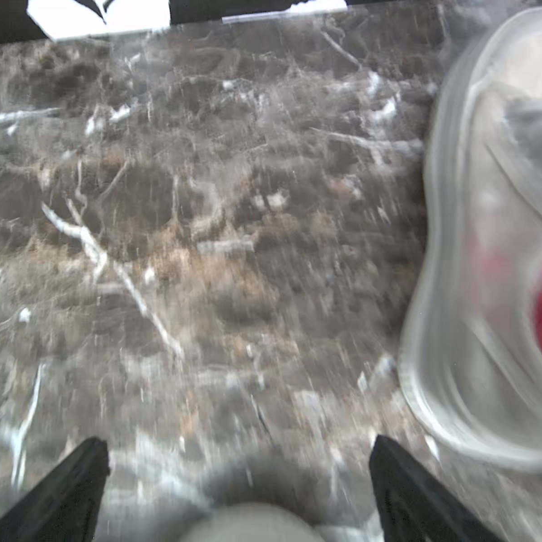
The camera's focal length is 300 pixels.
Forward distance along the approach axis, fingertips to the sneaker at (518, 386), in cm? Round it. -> 3 centimeters in the pointing direction.
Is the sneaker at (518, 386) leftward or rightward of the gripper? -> The sneaker at (518, 386)? right.
